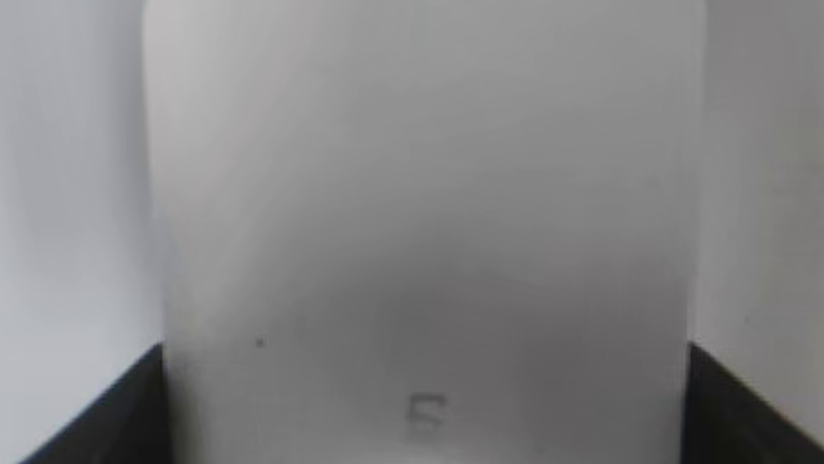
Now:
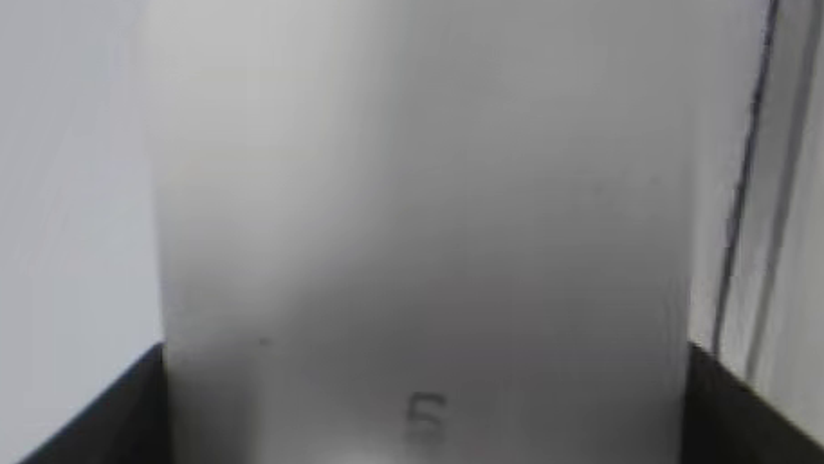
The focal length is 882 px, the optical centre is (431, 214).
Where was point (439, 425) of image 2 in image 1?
moved
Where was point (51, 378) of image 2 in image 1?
out of view
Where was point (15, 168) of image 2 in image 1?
out of view
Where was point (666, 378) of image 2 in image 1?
on the gripper
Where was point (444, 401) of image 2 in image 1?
moved
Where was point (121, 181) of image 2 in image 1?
out of view
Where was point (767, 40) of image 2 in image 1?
out of view
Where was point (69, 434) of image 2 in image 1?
on the gripper
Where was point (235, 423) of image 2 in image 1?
moved
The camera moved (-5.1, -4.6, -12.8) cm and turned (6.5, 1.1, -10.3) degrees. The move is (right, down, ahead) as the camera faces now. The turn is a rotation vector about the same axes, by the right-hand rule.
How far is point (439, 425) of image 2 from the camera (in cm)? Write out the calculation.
In image 1: it moved, so can't triangulate
Depth ≈ 10.5 cm
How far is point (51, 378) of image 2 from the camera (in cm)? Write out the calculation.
In image 1: out of view, so can't triangulate
Depth ≈ 28.5 cm
